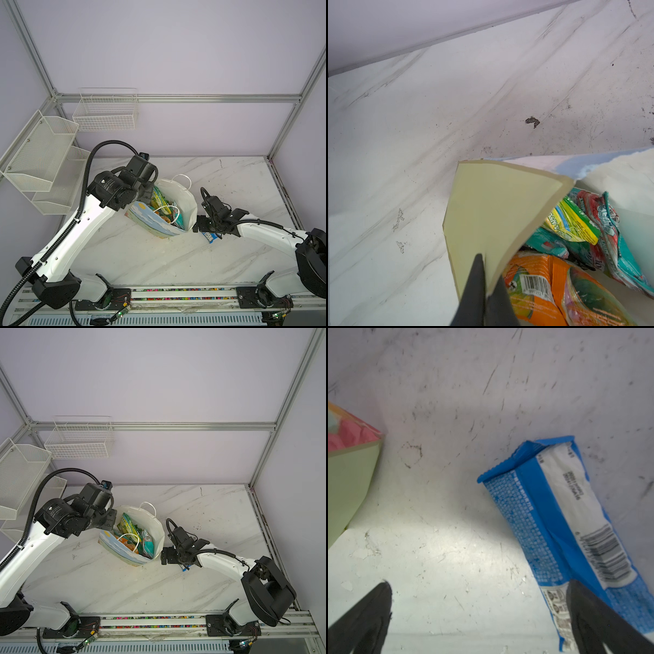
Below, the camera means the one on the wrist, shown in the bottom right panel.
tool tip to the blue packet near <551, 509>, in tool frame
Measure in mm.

47 to the right, then 26 up, then 30 forward

